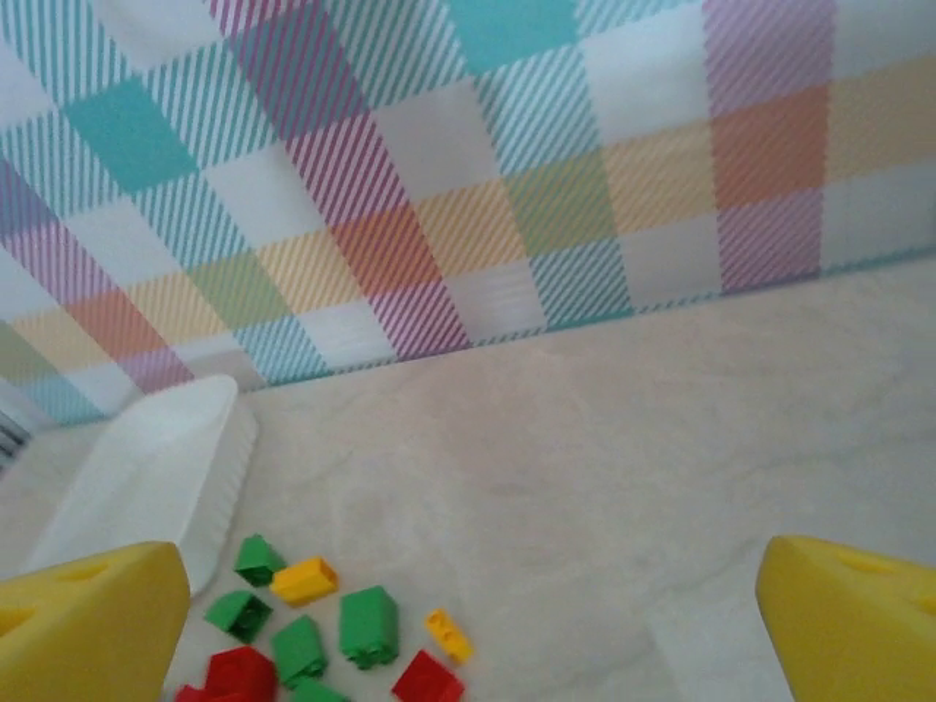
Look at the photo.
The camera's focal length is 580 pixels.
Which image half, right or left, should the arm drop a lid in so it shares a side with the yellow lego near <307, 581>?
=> left
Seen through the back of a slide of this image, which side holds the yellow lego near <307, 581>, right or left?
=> right
